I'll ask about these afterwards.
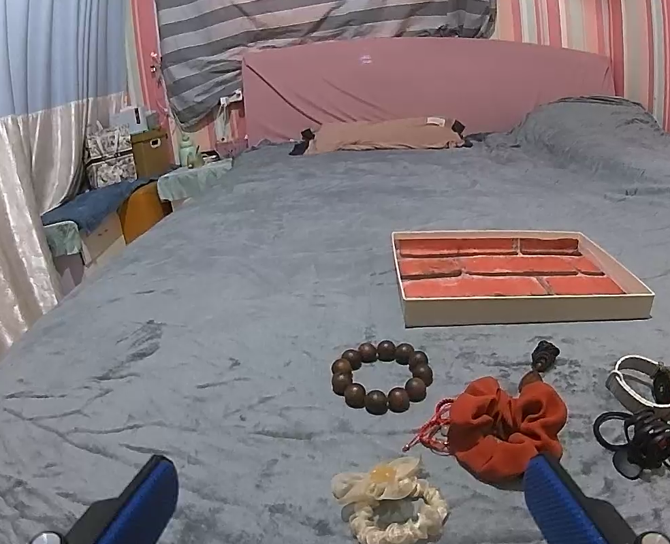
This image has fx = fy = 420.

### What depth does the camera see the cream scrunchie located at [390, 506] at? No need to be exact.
about 253 millimetres

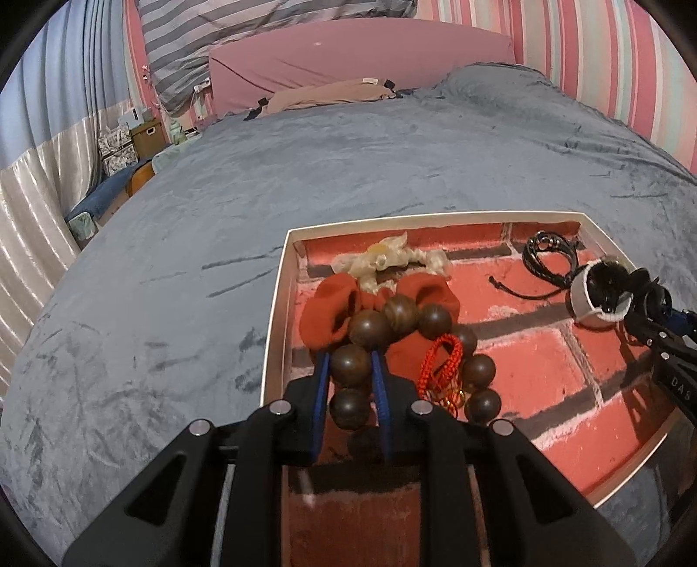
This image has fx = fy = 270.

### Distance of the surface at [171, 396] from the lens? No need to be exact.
about 151 millimetres

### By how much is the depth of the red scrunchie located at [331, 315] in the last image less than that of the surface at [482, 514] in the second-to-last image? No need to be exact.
102 millimetres

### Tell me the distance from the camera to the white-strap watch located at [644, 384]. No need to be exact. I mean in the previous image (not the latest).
about 329 millimetres

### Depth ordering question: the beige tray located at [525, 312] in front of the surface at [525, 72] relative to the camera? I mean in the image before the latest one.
yes

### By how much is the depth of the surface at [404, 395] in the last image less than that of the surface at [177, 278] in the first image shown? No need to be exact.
573 millimetres

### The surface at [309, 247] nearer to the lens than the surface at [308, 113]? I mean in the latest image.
yes

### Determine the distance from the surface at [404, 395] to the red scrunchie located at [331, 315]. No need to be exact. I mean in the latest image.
about 59 millimetres

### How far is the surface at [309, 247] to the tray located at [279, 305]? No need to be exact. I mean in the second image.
about 77 millimetres

